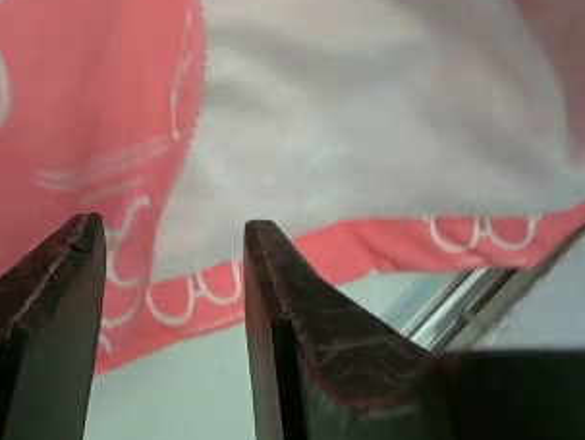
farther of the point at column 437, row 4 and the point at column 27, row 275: the point at column 437, row 4
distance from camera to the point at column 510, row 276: 322 mm
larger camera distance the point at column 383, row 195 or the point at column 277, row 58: the point at column 383, row 195
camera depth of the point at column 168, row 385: 267 mm
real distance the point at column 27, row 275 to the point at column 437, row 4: 184 mm
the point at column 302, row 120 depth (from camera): 254 mm
